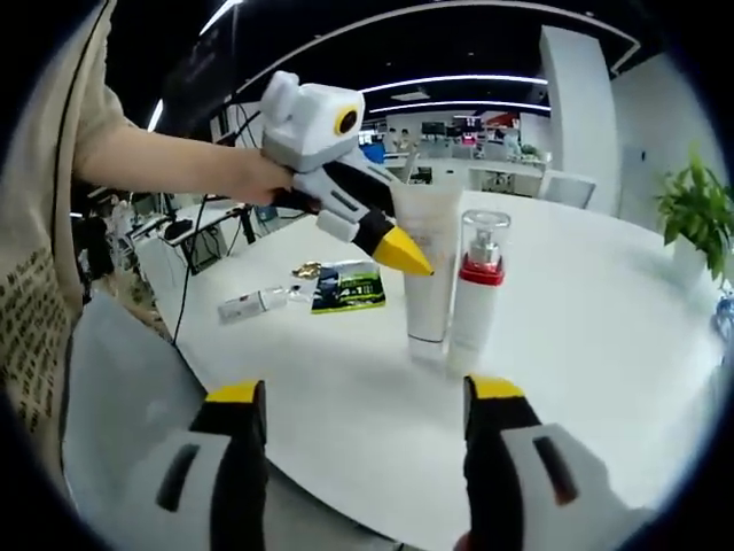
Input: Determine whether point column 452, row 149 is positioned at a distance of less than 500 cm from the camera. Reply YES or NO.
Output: YES
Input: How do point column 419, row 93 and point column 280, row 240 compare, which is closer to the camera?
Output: point column 280, row 240
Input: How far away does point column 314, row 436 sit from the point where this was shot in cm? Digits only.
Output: 18.8
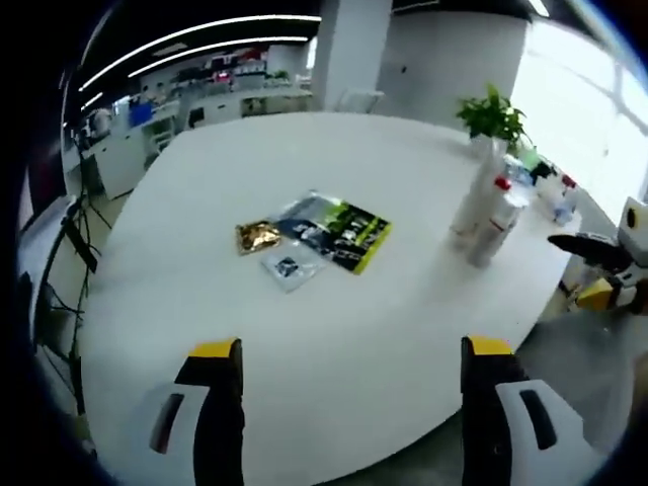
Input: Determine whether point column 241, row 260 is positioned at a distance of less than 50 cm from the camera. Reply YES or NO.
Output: YES
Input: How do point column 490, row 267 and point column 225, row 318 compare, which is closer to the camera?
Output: point column 225, row 318
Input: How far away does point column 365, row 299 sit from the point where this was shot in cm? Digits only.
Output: 23.9
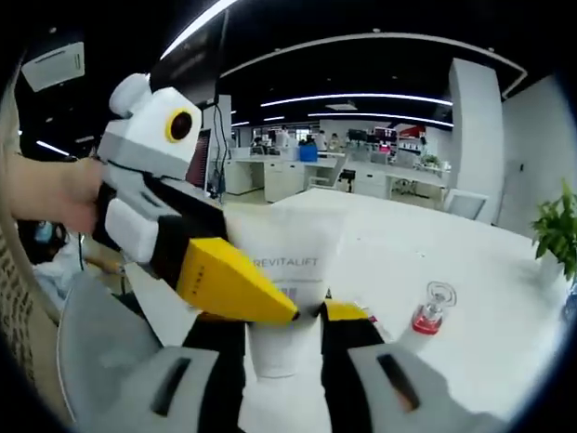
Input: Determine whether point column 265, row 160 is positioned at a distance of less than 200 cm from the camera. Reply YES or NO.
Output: NO
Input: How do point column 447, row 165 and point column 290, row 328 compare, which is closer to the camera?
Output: point column 290, row 328
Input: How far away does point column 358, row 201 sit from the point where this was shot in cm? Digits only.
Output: 103.1
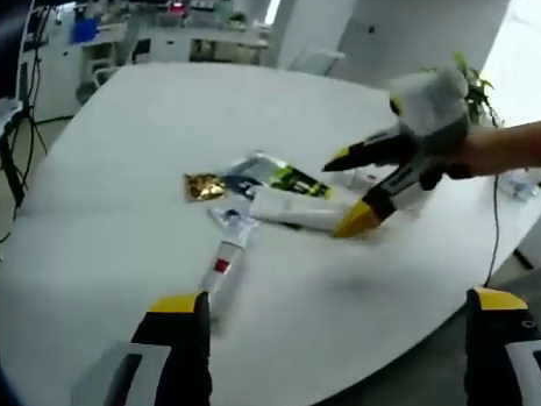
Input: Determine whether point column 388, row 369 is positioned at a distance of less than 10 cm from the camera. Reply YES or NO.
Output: NO
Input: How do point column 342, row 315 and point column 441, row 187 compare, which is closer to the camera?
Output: point column 342, row 315
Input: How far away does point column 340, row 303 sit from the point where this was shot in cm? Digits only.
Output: 24.6
